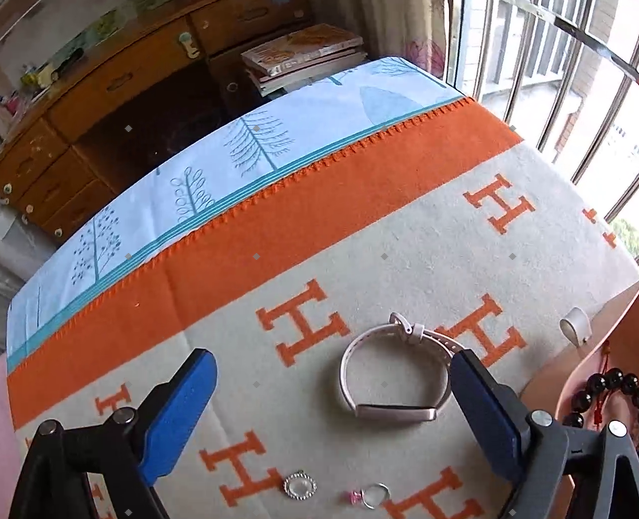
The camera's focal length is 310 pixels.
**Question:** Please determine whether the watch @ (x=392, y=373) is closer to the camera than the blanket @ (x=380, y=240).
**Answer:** Yes

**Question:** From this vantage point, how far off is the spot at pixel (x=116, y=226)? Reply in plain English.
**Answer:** The distance between the lens and the spot at pixel (x=116, y=226) is 27.8 centimeters.

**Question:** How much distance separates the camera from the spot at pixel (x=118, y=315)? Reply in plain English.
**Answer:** The scene depth at the spot at pixel (x=118, y=315) is 22.5 centimeters.

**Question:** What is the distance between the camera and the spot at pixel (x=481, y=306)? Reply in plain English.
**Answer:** As far as I can tell, the spot at pixel (x=481, y=306) is 17.8 centimeters from the camera.

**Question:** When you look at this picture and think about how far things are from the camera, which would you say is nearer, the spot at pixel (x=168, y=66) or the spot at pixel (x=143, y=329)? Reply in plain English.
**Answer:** Comparing the spot at pixel (x=168, y=66) and the spot at pixel (x=143, y=329), the smaller distance from the camera belongs to the spot at pixel (x=143, y=329).

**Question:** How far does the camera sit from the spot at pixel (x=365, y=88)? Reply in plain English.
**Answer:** As far as I can tell, the spot at pixel (x=365, y=88) is 30.1 centimeters from the camera.

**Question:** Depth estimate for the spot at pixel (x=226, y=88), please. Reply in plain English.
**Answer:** The spot at pixel (x=226, y=88) appears at a camera distance of 80.9 centimeters.

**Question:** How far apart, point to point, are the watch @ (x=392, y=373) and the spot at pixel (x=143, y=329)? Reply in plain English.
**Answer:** In the real scene, the watch @ (x=392, y=373) and the spot at pixel (x=143, y=329) are separated by 19.1 centimeters, point to point.

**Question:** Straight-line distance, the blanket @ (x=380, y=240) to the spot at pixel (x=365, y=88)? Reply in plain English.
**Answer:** Measured in 3D, the distance from the blanket @ (x=380, y=240) to the spot at pixel (x=365, y=88) is 19.9 centimeters.

